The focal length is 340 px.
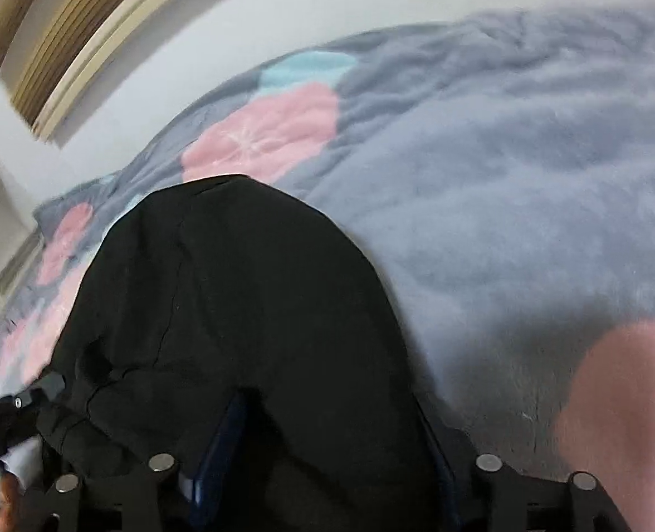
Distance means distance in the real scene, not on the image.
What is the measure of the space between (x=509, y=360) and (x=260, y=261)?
0.357ft

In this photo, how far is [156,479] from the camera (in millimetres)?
59

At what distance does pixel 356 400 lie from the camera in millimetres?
103

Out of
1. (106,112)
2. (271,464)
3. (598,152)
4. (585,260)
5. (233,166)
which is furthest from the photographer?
(106,112)

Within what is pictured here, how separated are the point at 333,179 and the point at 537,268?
16.2cm

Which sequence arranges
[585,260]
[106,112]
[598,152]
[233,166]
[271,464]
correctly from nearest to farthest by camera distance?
[271,464] → [585,260] → [598,152] → [233,166] → [106,112]

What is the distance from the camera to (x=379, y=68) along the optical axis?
325 mm

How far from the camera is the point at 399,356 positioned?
116mm

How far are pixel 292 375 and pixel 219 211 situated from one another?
0.311ft

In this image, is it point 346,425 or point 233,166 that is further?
point 233,166

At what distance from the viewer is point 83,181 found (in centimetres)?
70.6

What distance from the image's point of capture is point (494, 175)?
176 mm

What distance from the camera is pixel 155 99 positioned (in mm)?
523

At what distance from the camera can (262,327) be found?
0.13 metres

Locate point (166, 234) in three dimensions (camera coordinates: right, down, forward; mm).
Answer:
(-89, -20, 176)

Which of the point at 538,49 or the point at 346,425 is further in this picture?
the point at 538,49

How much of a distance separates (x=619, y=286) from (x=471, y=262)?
7.2cm

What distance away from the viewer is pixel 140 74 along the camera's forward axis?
1.566 feet

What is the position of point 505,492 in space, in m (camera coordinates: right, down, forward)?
(0.040, 0.048, 0.055)

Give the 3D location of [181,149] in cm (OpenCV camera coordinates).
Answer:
(-21.7, -18.1, 46.0)

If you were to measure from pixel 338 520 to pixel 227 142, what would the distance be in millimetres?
405

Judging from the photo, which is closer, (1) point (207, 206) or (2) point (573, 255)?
(2) point (573, 255)

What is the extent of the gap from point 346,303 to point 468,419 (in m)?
0.06
